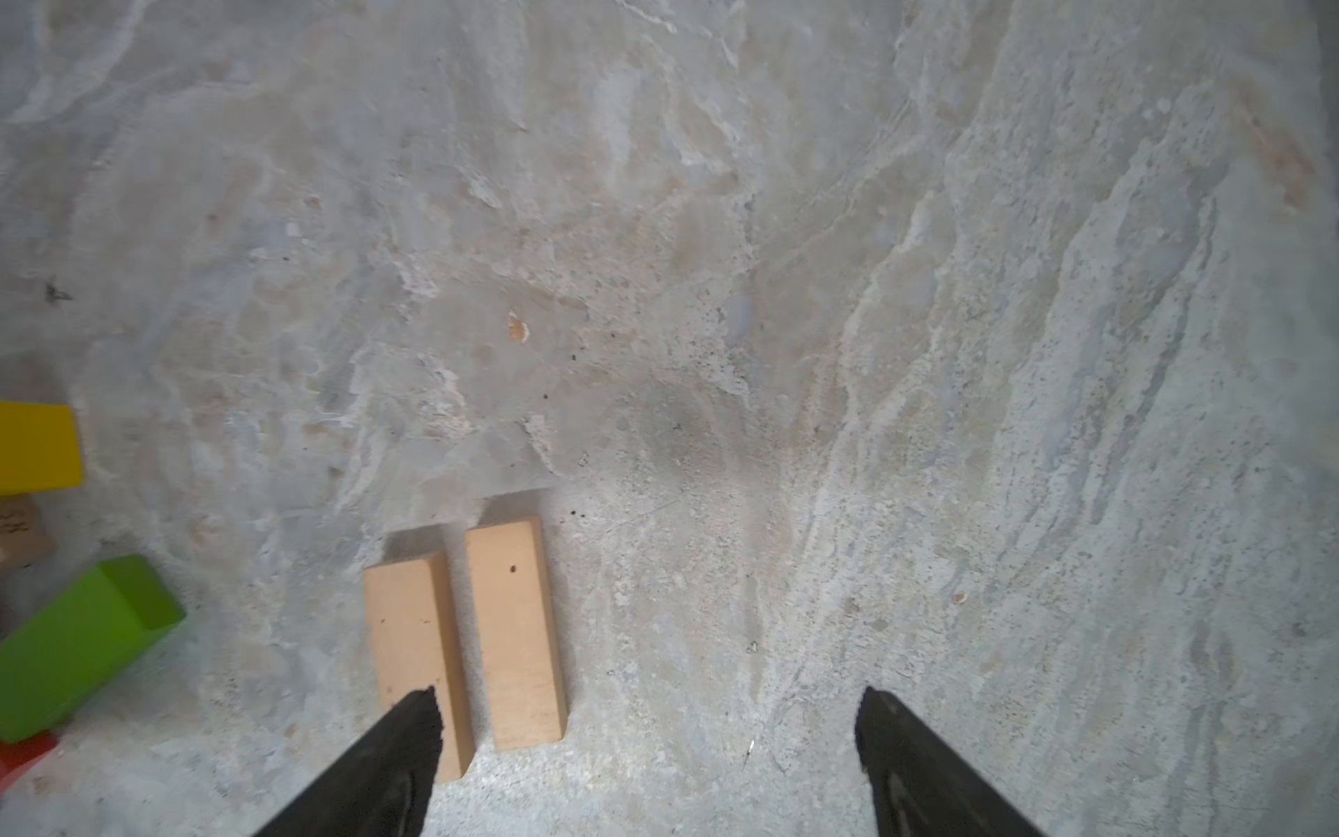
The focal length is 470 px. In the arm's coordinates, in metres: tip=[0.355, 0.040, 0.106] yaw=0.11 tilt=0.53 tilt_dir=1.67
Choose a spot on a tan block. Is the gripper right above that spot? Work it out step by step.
Tan block: pixel (406, 588)
Spot straight below the gripper: (640, 604)
Gap right in the picture ≈ -0.083 m
Gap up in the picture ≈ 0.009 m
Picture right, in the arm's axes = (cos(yaw), sin(yaw)) = (cos(0.11), sin(0.11)) = (0.994, 0.110)
Picture up, in the arm's axes = (-sin(yaw), cos(yaw)) = (-0.110, 0.994)
Move = gap right × picture right + gap up × picture up = -0.083 × (0.994, 0.110) + 0.009 × (-0.110, 0.994) = (-0.083, 0.000) m
Goal = tip + move = (0.355, 0.040) + (-0.083, 0.000) = (0.272, 0.040) m
Distance to move = √((-0.083)² + 0.000²) = 0.083 m
Lined up (within 0.02 m)? 0.083 ≥ 0.02, so no
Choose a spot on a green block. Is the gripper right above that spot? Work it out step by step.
Green block: pixel (114, 612)
Spot straight below the gripper: (640, 604)
Gap right in the picture ≈ -0.185 m
Gap up in the picture ≈ 0.002 m
Picture right, in the arm's axes = (cos(yaw), sin(yaw)) = (cos(0.11), sin(0.11)) = (0.994, 0.110)
Picture up, in the arm's axes = (-sin(yaw), cos(yaw)) = (-0.110, 0.994)
Move = gap right × picture right + gap up × picture up = -0.185 × (0.994, 0.110) + 0.002 × (-0.110, 0.994) = (-0.184, -0.018) m
Goal = tip + move = (0.355, 0.040) + (-0.184, -0.018) = (0.171, 0.022) m
Distance to move = √((-0.184)² + (-0.018)²) = 0.185 m
Lined up (within 0.02 m)? 0.185 ≥ 0.02, so no
